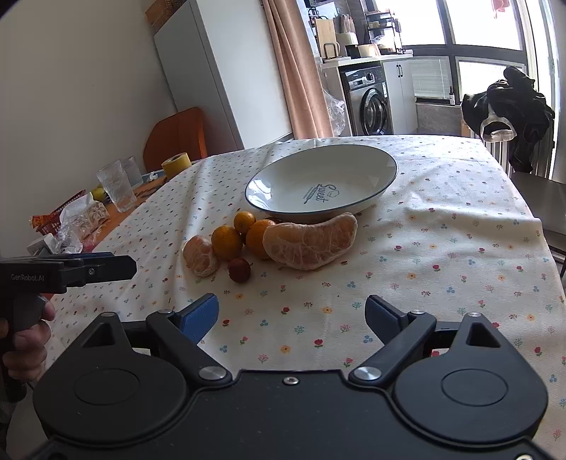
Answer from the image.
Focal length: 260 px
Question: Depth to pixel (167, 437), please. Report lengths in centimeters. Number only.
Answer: 3

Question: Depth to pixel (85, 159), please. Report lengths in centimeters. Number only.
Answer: 102

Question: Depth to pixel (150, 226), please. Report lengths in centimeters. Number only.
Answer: 44

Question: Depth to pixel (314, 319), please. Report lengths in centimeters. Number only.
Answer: 21

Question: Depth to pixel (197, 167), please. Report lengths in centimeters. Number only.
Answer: 64

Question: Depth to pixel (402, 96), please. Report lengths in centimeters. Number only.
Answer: 207

